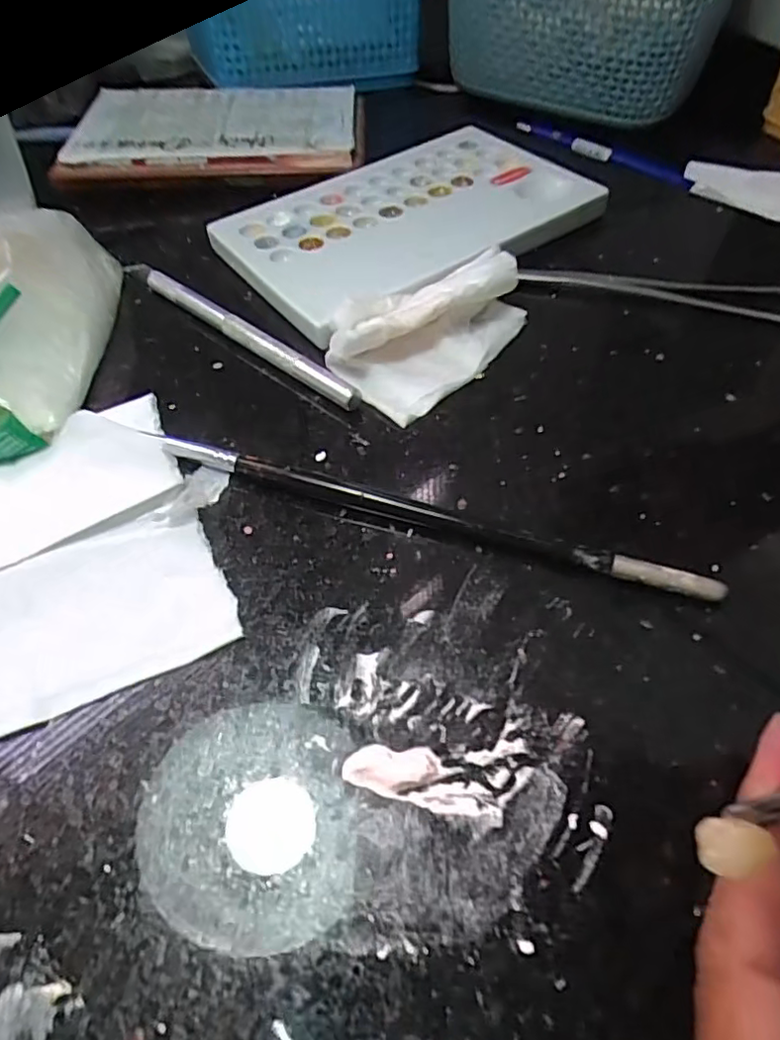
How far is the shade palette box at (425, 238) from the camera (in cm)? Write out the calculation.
Edges: (265, 302), (592, 180)
Physical size ≈ 15.3 cm
Apparent size = √((592 - 265)² + (302 - 180)²) = 349 px
Focal length ≈ 610 px
Distance = focal length · physical size / apparent size = 610 · 15.3 / 349 = 26.7 cm
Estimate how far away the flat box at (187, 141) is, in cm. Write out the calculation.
Edges: (62, 147), (362, 137)
Physical size ≈ 16.3 cm
Apparent size = √((362 - 62)² + (147 - 137)²) = 300 px
Distance = focal length · physical size / apparent size = 610 · 16.3 / 300 = 33.1 cm
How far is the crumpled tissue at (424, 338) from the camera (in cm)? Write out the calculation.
Edges: (324, 357), (517, 285)
Physical size ≈ 7.4 cm
Apparent size = √((517 - 324)² + (357 - 285)²) = 206 px
Distance = focal length · physical size / apparent size = 610 · 7.4 / 206 = 21.9 cm
